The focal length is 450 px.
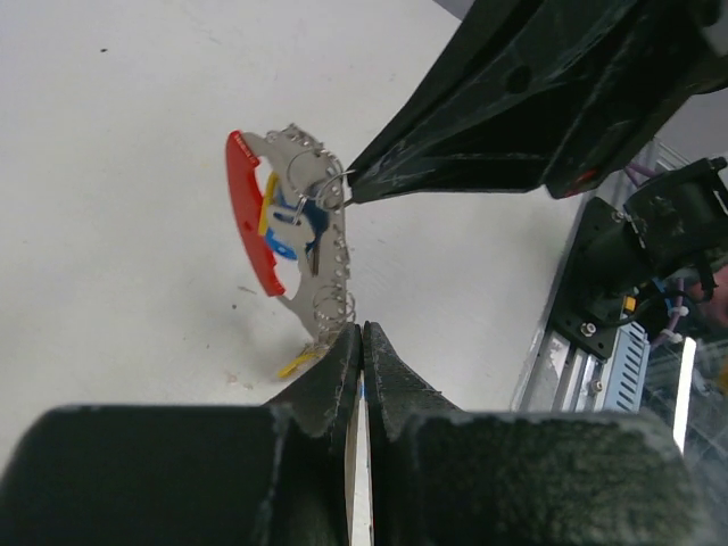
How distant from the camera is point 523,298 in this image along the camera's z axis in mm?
432

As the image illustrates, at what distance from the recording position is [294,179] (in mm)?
193

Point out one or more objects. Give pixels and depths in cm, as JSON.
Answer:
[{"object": "yellow key", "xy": [267, 200], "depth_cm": 21.0}, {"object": "blue key", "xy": [286, 249], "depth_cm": 22.6}]

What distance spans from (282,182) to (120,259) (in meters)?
0.187

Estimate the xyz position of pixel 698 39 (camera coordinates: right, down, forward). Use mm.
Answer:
(89, -64, 118)

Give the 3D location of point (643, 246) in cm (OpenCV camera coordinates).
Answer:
(25.1, -2.8, 39.7)

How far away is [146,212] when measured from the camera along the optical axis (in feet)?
1.115

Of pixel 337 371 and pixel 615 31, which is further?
pixel 615 31

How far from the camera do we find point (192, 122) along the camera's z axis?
0.387 m

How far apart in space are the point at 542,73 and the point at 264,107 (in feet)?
1.123

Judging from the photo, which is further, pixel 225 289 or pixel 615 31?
pixel 225 289

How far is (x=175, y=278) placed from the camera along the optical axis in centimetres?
32.7

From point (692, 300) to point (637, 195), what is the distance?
0.620 feet

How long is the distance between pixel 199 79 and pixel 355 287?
0.243 meters

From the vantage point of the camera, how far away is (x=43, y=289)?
0.964 ft

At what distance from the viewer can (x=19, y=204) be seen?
12.25 inches

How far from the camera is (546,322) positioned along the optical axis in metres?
0.430

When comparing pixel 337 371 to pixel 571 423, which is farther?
pixel 337 371
